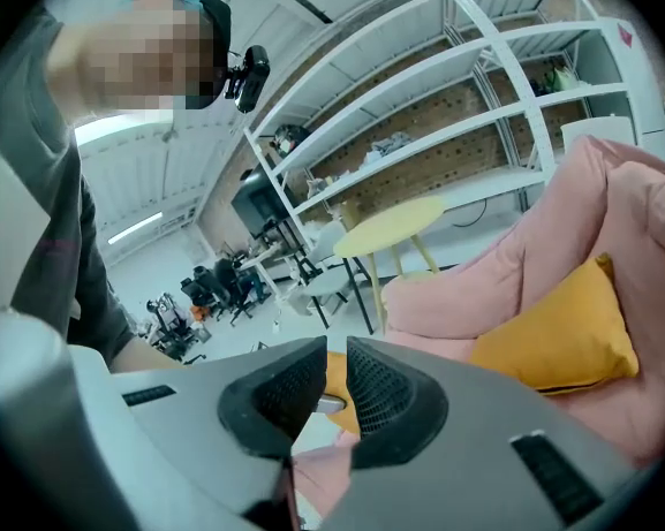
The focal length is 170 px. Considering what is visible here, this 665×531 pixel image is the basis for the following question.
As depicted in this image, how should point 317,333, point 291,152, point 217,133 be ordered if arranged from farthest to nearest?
point 217,133
point 317,333
point 291,152

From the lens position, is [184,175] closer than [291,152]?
No

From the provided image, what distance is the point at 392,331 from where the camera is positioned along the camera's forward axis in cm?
58.6

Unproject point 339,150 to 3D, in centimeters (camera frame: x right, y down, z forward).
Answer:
(7.0, -124.9, 166.9)

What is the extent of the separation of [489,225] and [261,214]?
8.440ft

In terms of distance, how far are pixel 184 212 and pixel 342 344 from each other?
5161 mm

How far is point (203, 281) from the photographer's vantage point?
2.374 meters

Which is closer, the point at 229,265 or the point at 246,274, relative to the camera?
the point at 229,265

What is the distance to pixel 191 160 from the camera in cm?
235.3

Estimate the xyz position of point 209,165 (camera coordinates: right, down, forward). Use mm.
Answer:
(-2596, -2050, 2883)

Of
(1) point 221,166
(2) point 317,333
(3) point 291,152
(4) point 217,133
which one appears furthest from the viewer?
(1) point 221,166

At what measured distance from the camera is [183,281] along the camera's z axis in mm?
3992

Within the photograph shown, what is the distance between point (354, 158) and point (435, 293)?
1.702 m

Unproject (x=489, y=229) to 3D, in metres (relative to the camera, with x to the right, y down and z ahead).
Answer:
(1.320, -0.284, 1.146)

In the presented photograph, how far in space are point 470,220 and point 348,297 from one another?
1447 millimetres

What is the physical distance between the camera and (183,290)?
3857 millimetres

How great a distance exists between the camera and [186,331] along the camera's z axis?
3.512m

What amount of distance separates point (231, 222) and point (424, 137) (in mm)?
3891

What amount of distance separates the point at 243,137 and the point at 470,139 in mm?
2936

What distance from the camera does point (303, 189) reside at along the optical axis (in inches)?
85.54

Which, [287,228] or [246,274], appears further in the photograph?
[246,274]

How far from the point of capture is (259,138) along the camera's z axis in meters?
1.412

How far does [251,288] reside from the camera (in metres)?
3.194
